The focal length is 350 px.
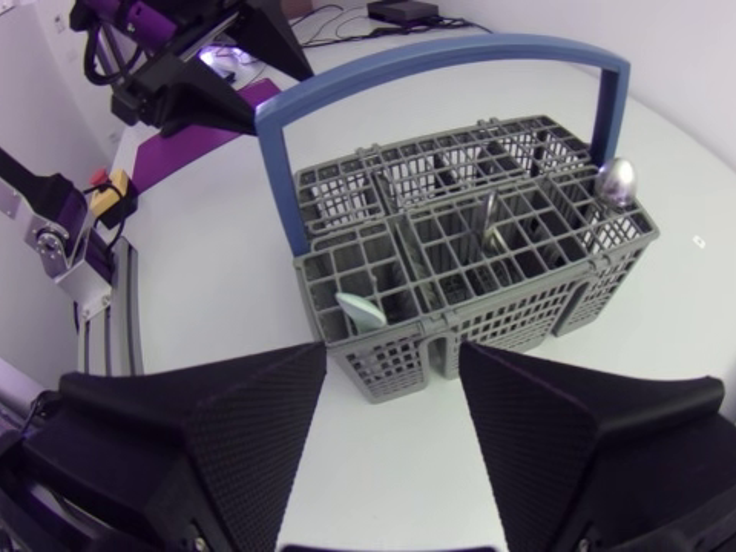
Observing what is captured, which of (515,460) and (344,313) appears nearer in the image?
(515,460)

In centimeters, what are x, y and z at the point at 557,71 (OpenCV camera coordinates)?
(37.6, -41.3, 53.8)

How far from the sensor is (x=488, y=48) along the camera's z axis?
122mm

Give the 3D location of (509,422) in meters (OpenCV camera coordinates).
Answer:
(0.035, 0.038, 0.078)

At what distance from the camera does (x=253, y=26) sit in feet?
0.678

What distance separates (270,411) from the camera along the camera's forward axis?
82 millimetres

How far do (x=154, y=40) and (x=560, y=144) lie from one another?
30.1 cm

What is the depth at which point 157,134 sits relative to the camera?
66.5cm

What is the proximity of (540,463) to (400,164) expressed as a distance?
20.9cm

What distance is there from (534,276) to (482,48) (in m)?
0.115

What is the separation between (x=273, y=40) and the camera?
0.707ft

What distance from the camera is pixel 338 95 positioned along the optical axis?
0.131 m

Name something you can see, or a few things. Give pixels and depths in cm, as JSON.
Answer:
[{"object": "pale utensil", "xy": [358, 312], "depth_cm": 16.1}]

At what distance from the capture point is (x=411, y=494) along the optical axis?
0.215m

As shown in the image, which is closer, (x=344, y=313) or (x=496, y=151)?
(x=344, y=313)

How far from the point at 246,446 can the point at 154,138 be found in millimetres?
826

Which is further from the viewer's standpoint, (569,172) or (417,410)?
(417,410)

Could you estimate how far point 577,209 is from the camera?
0.188 m
